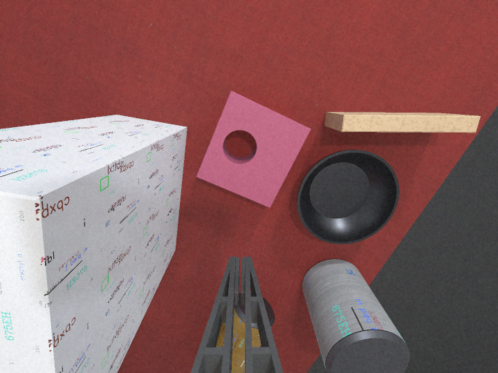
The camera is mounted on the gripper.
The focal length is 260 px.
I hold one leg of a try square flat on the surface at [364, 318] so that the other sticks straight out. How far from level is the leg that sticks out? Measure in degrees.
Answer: 0
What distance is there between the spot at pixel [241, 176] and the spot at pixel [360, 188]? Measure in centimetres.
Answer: 13.3
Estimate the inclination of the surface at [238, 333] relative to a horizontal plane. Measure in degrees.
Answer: 30
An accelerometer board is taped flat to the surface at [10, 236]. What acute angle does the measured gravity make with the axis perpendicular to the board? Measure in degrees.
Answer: 0
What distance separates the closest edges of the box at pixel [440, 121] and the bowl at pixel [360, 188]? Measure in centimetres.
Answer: 1.9
